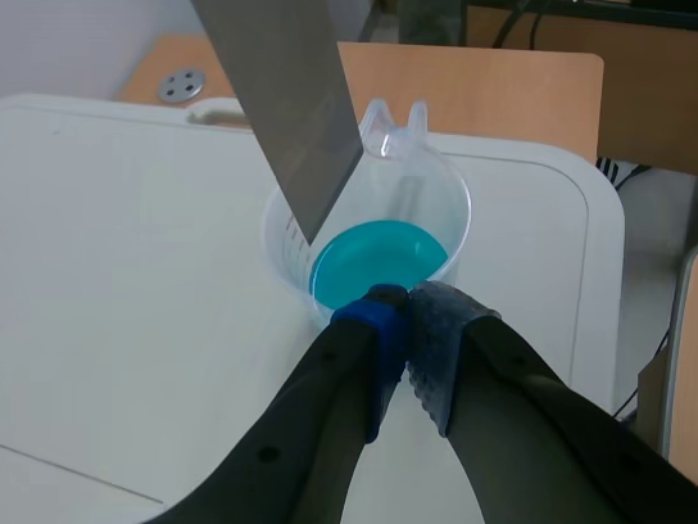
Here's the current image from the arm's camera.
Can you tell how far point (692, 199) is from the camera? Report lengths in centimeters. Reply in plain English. From the lens, point (692, 199) is about 122.7 centimeters away.
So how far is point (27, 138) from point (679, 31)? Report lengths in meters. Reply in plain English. A straight line from point (27, 138) to point (679, 31) would be 0.868 meters long.
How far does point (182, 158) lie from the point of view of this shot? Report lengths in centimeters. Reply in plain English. Measured from the camera, point (182, 158) is 39.7 centimeters away.
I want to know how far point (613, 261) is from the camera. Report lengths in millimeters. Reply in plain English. The camera sees point (613, 261) at a depth of 282 millimeters.
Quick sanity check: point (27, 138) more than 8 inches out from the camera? yes
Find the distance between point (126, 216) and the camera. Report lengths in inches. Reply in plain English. Point (126, 216) is at a depth of 14.7 inches.
